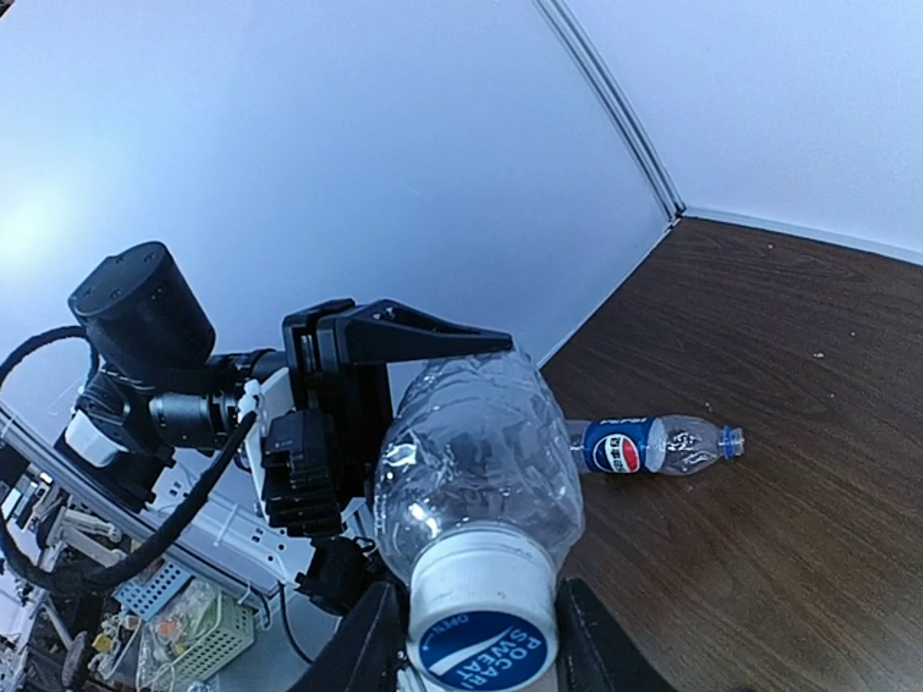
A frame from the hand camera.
in-plane offset from the gripper's centerline to the cap located at (482,584) (m): right 0.001, then up 0.016
sideways move to the bottle located at (674,446) (m): right 0.202
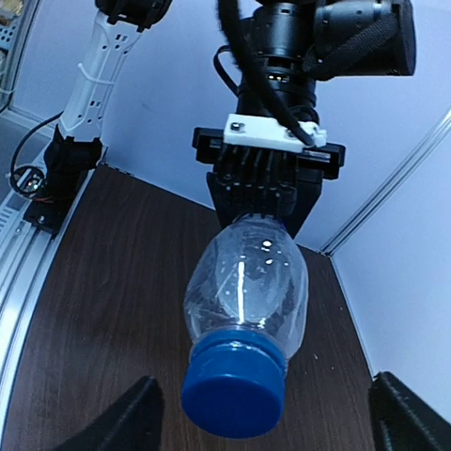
in-plane offset from the gripper's centerline to the cap located at (233,392) (m): left 0.010, then up 0.013
sideways move to the bottle located at (245,303) (m): left 0.007
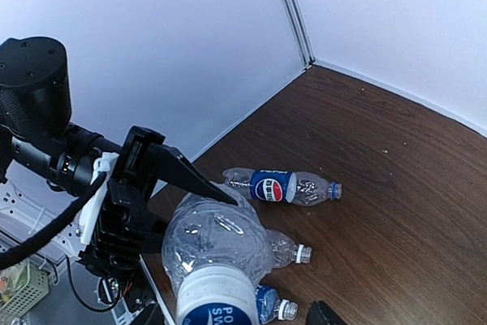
in-plane offset from the gripper's centerline to the cap located at (217,314) (m): left 0.007, then up 0.007
sideways move to the Pepsi bottle located at (303,188) (m): right 0.127
